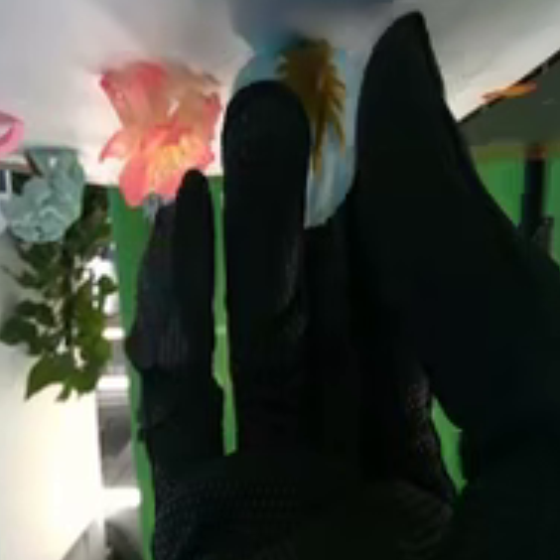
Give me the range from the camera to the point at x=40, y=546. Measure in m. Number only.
2.83
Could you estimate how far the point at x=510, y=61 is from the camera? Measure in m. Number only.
0.12
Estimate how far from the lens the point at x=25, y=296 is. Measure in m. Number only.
2.65
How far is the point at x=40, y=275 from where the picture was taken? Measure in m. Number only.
2.65
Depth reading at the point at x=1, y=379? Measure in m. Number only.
2.53
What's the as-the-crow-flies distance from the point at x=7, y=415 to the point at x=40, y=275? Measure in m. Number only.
0.61
